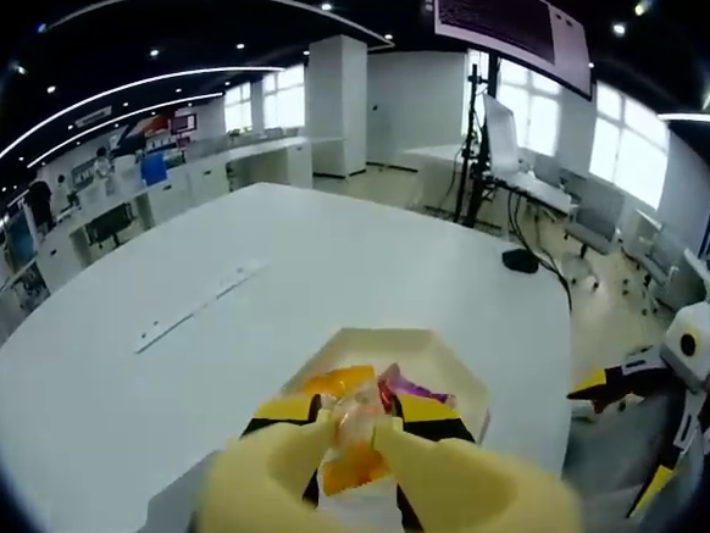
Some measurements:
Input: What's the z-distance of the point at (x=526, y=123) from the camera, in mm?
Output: 2961mm
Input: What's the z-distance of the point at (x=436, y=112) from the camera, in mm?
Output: 3704mm
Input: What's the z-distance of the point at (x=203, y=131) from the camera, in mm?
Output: 5213mm
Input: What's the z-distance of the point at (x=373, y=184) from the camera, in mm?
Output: 3728mm
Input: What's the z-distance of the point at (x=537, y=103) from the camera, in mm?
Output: 2668mm
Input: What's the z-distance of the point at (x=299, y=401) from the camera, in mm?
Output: 94mm
